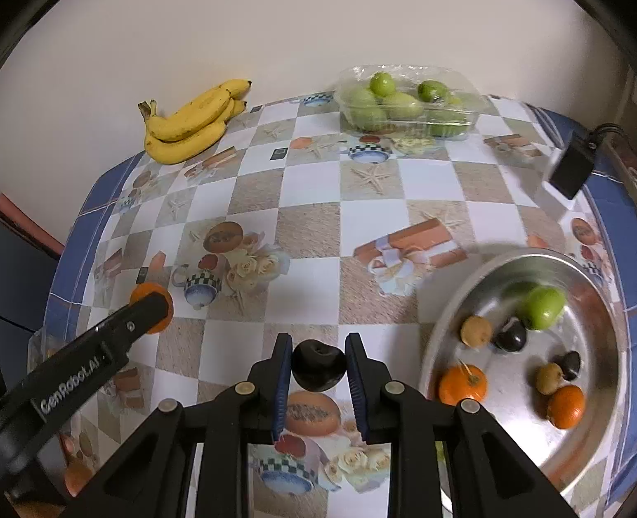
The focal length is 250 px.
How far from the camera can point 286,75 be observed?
13.51 inches

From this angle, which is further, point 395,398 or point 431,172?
point 431,172

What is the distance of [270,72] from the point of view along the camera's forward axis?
0.338m

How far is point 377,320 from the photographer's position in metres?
0.195

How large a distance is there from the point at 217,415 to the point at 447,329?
0.497 feet

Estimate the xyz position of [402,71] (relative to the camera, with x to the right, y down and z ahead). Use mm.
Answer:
(122, -277, 282)

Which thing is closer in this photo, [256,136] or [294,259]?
[294,259]

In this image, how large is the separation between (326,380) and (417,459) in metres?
0.068

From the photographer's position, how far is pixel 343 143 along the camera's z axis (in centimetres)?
29.1

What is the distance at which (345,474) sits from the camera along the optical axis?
0.467ft

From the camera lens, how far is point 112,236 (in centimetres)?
33.6

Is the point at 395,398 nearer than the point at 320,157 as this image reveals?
Yes

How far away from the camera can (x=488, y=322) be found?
15.6 cm

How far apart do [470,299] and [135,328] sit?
0.218 meters

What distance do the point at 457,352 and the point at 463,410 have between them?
0.125 metres

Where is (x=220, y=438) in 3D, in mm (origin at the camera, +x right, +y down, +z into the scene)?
(-26, 47, 51)

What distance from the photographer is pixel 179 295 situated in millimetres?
248
